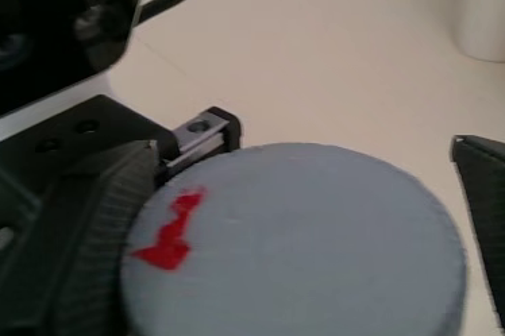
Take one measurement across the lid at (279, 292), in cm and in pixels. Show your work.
Physical size ≈ 4.6 cm
Endpoints: (122, 292), (466, 292)
Size in the image = 466 − 122 = 344 px
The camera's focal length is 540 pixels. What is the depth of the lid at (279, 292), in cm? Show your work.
Depth = focal length × physical size / size in the image = 540 × 4.6 / 344 = 7.2 cm
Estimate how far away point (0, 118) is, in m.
0.117
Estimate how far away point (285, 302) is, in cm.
6.8
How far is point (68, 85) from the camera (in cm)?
12.7
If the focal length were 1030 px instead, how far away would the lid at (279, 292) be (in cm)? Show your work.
Depth = focal length × physical size / size in the image = 1030 × 4.6 / 344 = 13.8 cm
